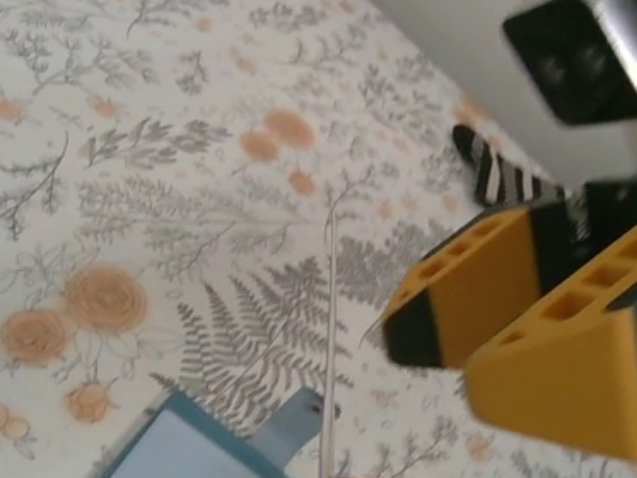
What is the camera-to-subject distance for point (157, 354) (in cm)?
32.3

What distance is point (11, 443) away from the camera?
264 millimetres

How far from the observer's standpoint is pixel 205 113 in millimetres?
458

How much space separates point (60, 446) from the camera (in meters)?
0.273

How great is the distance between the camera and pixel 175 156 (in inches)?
16.44

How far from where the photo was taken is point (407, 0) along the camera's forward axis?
2.582 ft

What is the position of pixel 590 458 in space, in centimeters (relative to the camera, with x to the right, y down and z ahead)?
(17.6, 14.2, 43.0)

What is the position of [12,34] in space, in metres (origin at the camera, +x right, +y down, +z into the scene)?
(-0.188, -0.125, 0.414)

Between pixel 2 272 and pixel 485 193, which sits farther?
pixel 485 193

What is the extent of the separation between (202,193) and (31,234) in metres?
0.109

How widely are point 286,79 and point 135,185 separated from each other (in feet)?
0.635

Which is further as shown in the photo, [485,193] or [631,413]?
[485,193]

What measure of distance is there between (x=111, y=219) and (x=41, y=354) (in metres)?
0.092

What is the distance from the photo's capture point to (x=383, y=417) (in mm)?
367

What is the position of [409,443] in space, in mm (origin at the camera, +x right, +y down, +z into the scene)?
(50, 112, 364)

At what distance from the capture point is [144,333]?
1.071ft

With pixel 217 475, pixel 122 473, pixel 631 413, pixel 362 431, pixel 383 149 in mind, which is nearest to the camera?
pixel 631 413

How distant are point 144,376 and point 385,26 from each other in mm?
495

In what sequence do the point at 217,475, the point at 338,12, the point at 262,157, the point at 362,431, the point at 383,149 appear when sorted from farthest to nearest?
the point at 338,12 → the point at 383,149 → the point at 262,157 → the point at 362,431 → the point at 217,475

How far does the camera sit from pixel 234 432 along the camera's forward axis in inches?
12.45

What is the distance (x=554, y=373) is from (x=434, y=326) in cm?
6.3

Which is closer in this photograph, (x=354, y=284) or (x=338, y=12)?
(x=354, y=284)

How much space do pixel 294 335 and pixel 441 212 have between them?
7.89 inches
